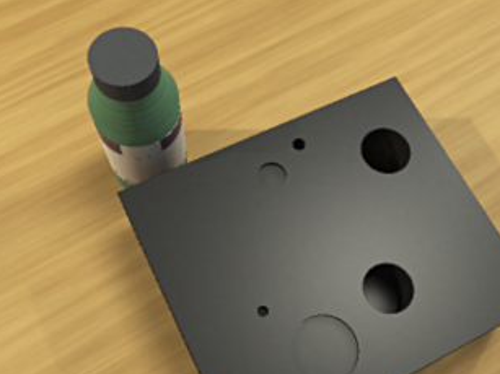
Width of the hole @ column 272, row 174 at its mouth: 0.014 m
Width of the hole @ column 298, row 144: 0.007 m
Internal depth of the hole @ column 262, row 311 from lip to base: 0.007 m
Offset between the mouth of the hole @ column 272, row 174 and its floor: 0.003 m
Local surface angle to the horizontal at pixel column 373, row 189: 0 deg
